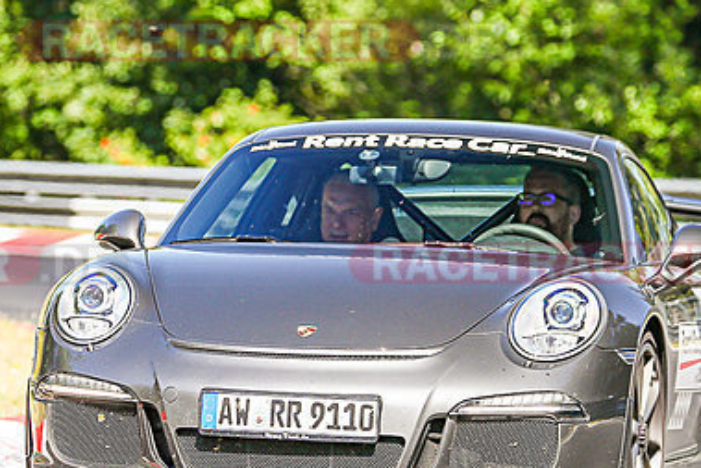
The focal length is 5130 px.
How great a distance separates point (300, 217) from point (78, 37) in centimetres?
6126

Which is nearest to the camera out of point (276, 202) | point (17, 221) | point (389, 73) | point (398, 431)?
point (398, 431)

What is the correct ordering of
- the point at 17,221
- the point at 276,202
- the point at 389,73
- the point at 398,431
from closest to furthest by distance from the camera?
the point at 398,431 → the point at 276,202 → the point at 17,221 → the point at 389,73

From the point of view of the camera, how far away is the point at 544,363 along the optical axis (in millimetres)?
15408

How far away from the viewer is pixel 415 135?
1828cm

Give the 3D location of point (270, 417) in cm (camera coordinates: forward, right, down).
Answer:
(1525, -24, 54)

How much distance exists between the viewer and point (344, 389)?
15224 mm

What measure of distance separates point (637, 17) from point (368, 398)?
177 ft

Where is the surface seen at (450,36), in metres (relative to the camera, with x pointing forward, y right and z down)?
(69.33, 1.35, -2.67)

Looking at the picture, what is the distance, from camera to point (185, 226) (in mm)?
17745

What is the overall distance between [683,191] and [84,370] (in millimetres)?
35500

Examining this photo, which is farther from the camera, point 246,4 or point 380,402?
point 246,4

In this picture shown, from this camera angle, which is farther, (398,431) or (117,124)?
(117,124)

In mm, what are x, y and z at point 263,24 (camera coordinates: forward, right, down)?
(75042, -1271, -3054)

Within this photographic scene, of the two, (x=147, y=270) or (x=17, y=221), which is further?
(x=17, y=221)

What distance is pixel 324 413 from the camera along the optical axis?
600 inches

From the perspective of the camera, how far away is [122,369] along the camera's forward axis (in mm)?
15634

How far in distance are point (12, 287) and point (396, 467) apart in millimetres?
26771

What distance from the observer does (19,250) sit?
5004 cm

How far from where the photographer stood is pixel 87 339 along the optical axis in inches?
627

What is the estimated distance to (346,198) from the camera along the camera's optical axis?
17.7 m

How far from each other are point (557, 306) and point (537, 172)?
2.41 meters

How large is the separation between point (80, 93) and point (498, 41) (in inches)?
479
